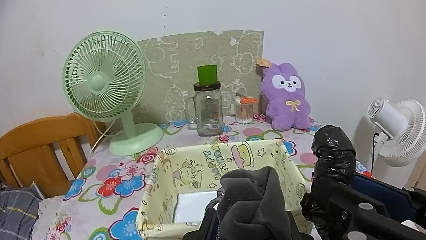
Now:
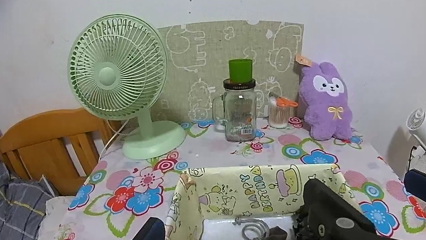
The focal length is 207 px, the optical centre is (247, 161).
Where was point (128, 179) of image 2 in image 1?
[116, 171]
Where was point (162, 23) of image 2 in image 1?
[140, 37]
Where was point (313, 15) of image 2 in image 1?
[272, 22]
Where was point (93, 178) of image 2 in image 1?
[84, 173]
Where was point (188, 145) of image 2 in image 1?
[166, 141]
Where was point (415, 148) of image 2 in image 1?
[377, 134]
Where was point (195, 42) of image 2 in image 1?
[169, 52]
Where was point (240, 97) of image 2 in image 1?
[208, 97]
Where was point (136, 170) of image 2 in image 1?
[122, 164]
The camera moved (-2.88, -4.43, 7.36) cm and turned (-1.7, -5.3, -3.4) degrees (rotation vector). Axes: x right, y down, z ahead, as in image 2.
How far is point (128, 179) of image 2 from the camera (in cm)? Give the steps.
In image 1: (116, 171)
Lens distortion: too large to triangulate
Depth ≈ 38.1 cm
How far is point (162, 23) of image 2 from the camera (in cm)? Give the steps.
In image 1: (140, 37)
Lens distortion: too large to triangulate
Depth ≈ 42.6 cm
